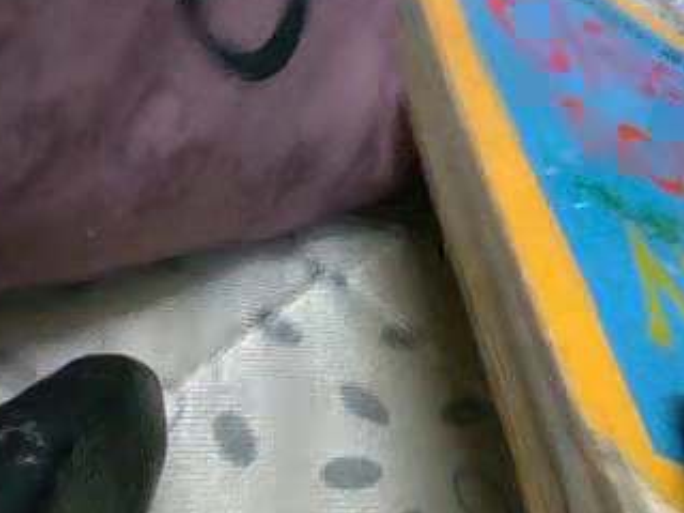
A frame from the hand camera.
In terms of distance from the camera, does the book at (635, 240) exceed the spot at pixel (131, 259)?
yep
How far does the camera sit from the spot at pixel (259, 148)?
114 millimetres
Determine whether the spot at pixel (298, 368) is positioned farther from the camera than the spot at pixel (548, 400).
yep
Any idea how far the spot at pixel (298, 368) is from the book at (635, 240)?
57 millimetres
Which of these two is further from the camera: the spot at pixel (332, 413), the spot at pixel (30, 394)?
the spot at pixel (332, 413)
Please report the distance between the lens and the spot at pixel (60, 268).
101 millimetres
How far apart are the spot at pixel (548, 400) and the spot at pixel (259, 148) in real space, point to point?
48 millimetres
What's the spatial distance between the spot at pixel (332, 413) and the spot at pixel (30, 394)?
48 millimetres
